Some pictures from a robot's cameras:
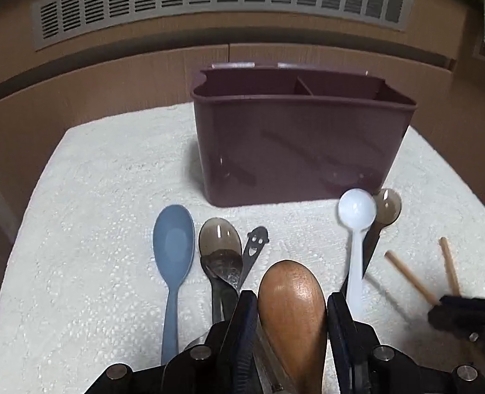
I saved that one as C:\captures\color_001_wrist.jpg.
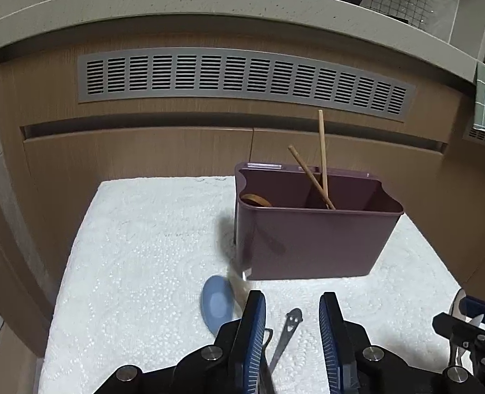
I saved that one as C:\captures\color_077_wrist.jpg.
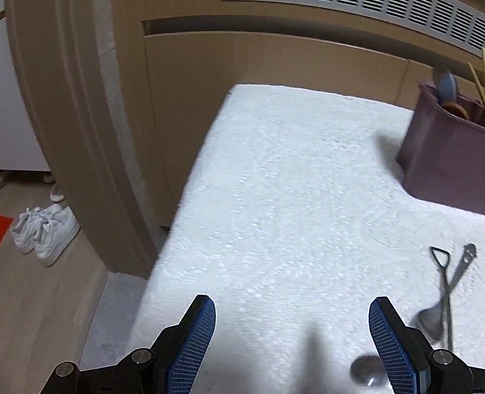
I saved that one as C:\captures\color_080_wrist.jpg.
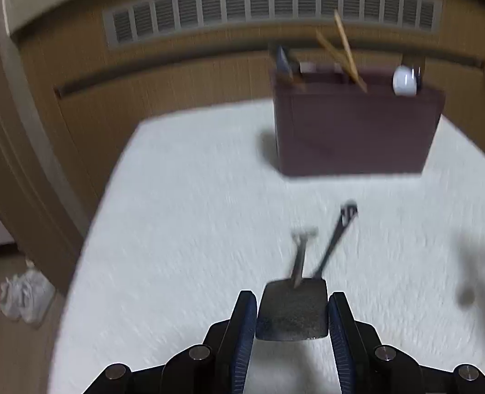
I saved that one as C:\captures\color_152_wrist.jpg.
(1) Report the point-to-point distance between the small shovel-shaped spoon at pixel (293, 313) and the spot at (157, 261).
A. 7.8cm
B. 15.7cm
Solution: B
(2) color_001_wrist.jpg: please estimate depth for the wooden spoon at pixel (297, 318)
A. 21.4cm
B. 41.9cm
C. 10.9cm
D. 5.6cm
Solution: C
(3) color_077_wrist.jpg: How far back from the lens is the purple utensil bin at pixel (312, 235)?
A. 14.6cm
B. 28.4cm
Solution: B
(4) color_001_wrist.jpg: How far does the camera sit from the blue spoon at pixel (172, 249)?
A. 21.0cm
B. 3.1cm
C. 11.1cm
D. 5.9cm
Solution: A
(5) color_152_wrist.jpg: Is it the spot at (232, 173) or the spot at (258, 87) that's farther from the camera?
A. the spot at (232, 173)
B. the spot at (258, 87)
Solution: B
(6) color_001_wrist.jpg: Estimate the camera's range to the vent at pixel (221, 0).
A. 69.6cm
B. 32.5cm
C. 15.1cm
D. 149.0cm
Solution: B
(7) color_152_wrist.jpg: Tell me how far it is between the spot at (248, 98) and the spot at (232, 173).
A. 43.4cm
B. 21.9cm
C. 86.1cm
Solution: B
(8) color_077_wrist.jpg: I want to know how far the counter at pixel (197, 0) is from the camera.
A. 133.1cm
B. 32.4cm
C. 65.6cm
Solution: B
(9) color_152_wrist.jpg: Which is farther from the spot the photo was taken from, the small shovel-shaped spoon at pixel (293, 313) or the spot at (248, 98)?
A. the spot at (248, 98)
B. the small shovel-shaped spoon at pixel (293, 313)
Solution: A
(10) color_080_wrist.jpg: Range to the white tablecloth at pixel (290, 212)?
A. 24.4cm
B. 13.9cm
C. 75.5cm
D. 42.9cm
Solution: A
